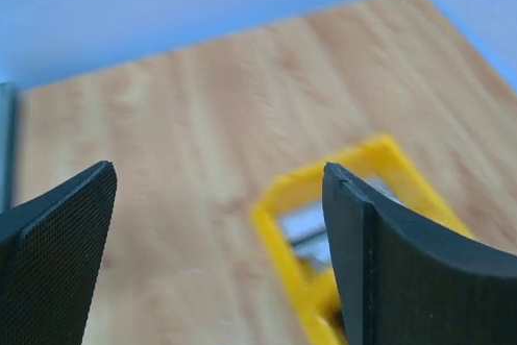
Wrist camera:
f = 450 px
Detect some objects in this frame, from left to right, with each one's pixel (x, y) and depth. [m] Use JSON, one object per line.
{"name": "small white object", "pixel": [296, 225], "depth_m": 0.519}
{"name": "small white object", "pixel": [317, 249], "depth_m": 0.496}

